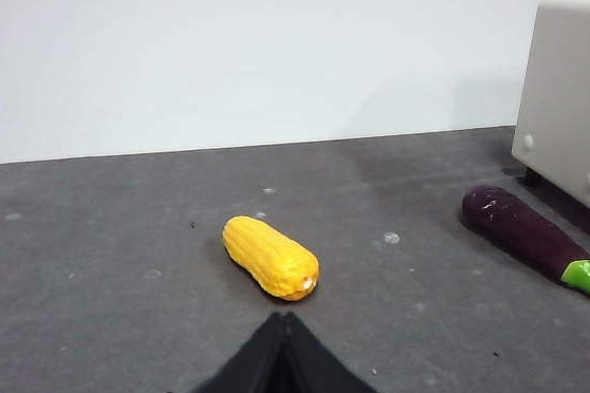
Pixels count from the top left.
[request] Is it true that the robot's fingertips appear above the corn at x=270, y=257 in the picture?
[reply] no
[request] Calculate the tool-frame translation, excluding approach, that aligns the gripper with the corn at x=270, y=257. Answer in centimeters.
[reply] left: 1.1 cm; down: 8.2 cm
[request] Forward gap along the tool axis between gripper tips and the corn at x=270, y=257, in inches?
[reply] 9.6 in
